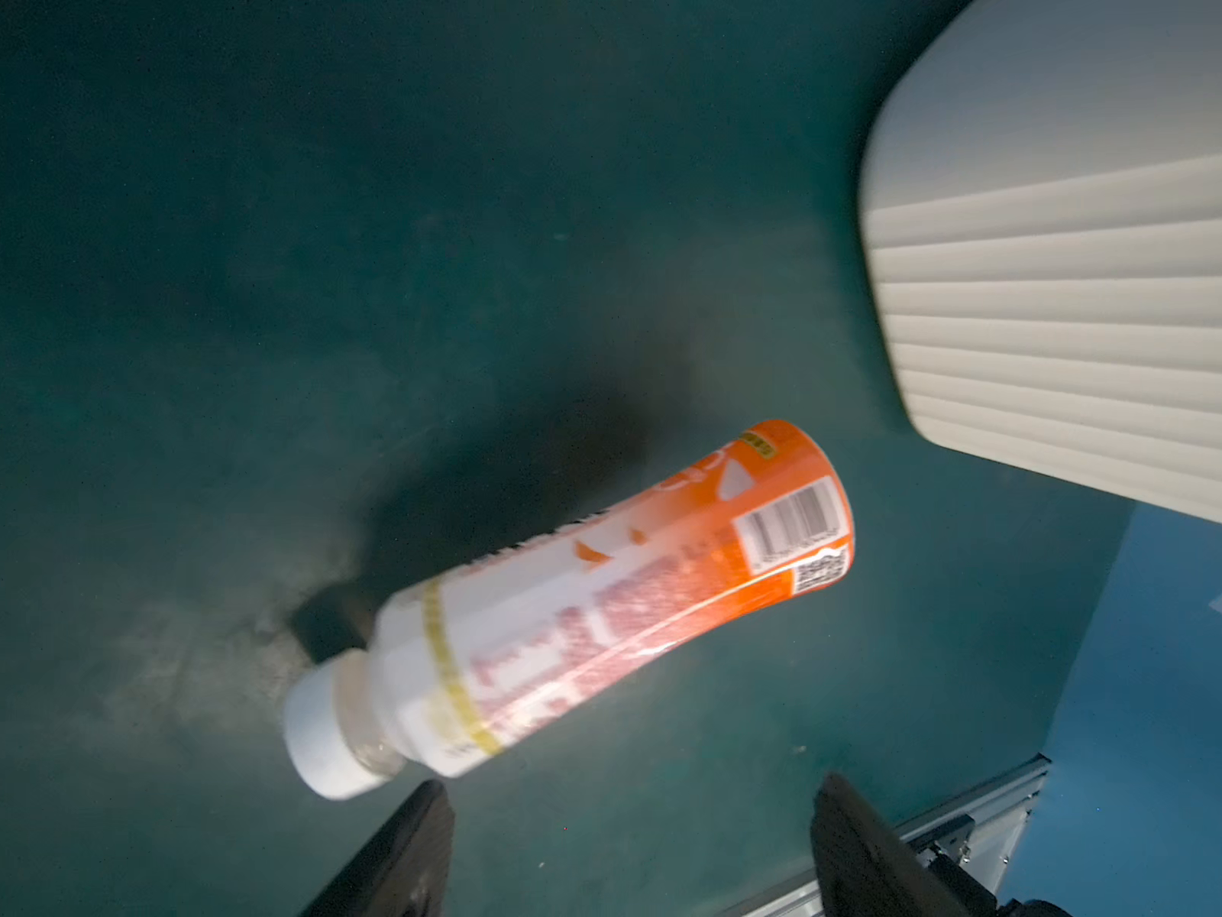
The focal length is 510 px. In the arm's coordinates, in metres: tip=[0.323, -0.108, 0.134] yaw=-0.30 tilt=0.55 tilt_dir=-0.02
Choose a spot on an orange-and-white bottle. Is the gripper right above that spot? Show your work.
Orange-and-white bottle: pixel (515, 635)
Where the gripper would land: (512, 592)
Offset right in the picture ≈ -0.002 m
Offset up in the picture ≈ -0.009 m
Picture right, in the arm's axes = (cos(yaw), sin(yaw)) = (cos(-0.30), sin(-0.30)) = (0.955, -0.296)
Picture up, in the arm's axes = (-sin(yaw), cos(yaw)) = (0.296, 0.955)
Move = offset right * picture right + offset up * picture up = -0.002 * (0.955, -0.296) + (-0.009) * (0.296, 0.955) = (-0.005, -0.008) m
New position = tip + move = (0.323, -0.108) + (-0.005, -0.008) = (0.318, -0.116) m
Distance to move = sqrt((-0.005)^2 + (-0.008)^2) = 0.009 m
Lined up (within 0.02 m)? 0.009 < 0.02, so yes
